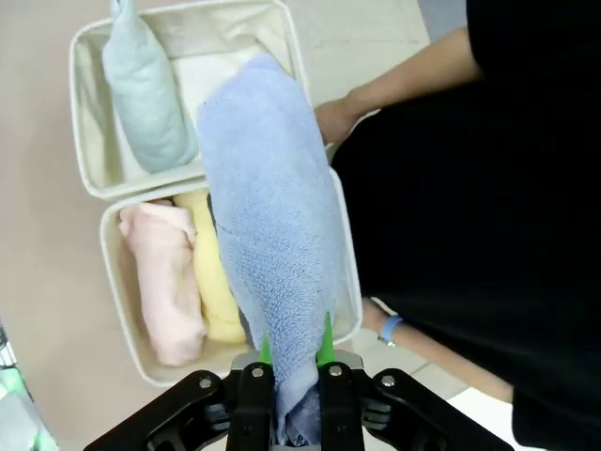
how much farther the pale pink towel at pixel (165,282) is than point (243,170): 0.225 meters.
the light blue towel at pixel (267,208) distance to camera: 0.145 meters.
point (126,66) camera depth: 0.307 meters.
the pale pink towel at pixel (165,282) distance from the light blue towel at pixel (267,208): 0.287 meters.
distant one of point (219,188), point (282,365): Point (219,188).
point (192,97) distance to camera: 0.460 meters.
